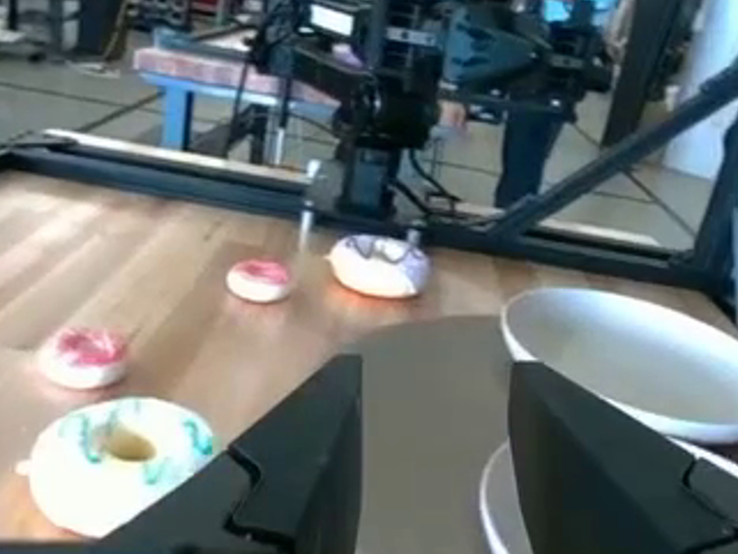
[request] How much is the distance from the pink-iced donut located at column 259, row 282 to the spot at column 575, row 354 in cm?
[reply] roughly 25.3cm
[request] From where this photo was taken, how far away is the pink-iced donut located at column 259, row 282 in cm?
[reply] Roughly 59.3cm.
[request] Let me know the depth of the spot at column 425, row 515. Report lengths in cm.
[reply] The depth is 38.4cm.
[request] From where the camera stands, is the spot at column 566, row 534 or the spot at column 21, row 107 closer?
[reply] Going with the spot at column 566, row 534.
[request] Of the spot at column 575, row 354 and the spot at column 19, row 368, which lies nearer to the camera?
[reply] I'd say the spot at column 19, row 368.
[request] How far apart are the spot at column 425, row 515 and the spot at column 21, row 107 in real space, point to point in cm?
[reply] Best guess: 422.7cm.
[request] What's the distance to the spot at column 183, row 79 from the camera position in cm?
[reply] The camera is 184.1cm from the spot at column 183, row 79.
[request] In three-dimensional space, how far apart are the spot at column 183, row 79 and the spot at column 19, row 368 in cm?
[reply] That's roughly 150.9cm.
